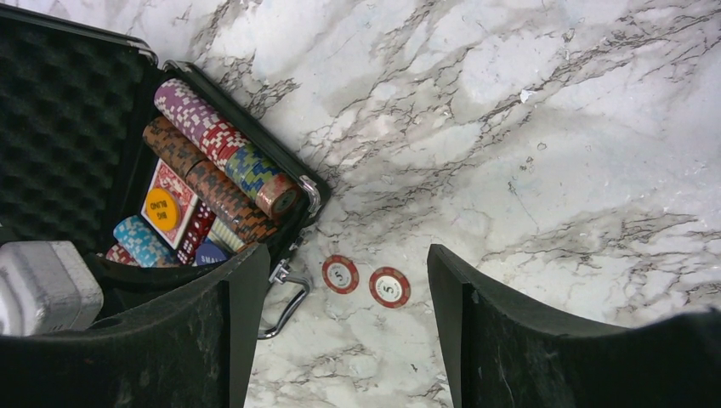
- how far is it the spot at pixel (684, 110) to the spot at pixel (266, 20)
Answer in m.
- They're about 0.319 m apart.
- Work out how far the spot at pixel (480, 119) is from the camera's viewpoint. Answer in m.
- Roughly 0.271 m.
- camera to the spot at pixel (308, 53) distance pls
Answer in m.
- I'd say 0.319 m.
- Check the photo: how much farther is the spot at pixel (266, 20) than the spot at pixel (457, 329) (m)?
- Something like 0.224 m.
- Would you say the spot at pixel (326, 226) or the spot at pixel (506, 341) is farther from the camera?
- Probably the spot at pixel (326, 226).
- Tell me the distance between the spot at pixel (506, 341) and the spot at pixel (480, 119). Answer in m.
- I get 0.228 m.
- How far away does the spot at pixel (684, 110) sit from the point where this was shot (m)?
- About 0.219 m from the camera.
